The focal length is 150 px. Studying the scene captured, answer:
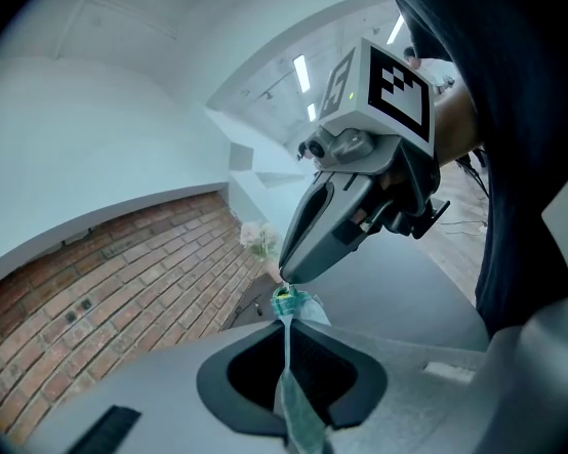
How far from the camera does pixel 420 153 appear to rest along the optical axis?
72 millimetres

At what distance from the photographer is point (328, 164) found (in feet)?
0.437

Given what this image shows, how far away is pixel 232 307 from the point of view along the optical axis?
71.4cm

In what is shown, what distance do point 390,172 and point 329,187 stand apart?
4.8 cm

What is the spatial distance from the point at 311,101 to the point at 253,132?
6.787ft

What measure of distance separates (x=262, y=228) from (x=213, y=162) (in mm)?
843

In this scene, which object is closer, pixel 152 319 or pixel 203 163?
pixel 152 319

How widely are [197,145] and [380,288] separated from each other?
4.556 ft

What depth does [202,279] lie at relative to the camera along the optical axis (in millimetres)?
686

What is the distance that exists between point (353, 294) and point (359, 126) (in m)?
0.346

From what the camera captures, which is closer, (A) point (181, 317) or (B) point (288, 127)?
(A) point (181, 317)

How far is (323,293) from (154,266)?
67.5 centimetres

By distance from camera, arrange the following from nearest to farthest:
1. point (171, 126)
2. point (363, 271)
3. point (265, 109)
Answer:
1. point (363, 271)
2. point (171, 126)
3. point (265, 109)

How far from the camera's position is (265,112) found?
9.864 ft

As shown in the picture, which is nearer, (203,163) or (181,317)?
(181,317)

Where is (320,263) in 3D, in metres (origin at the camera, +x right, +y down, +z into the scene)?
(0.027, 0.027, 0.110)

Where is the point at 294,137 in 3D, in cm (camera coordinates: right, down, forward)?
(33.8, -290.1, 468.4)

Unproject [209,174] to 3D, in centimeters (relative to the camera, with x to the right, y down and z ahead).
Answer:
(-50.4, -36.3, 98.1)

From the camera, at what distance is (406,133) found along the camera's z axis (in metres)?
0.068

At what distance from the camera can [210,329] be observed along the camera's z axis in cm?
56.0

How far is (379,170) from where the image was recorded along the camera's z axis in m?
0.081

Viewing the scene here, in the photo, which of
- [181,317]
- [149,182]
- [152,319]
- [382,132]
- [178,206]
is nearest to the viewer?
[382,132]

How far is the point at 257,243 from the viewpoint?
578mm
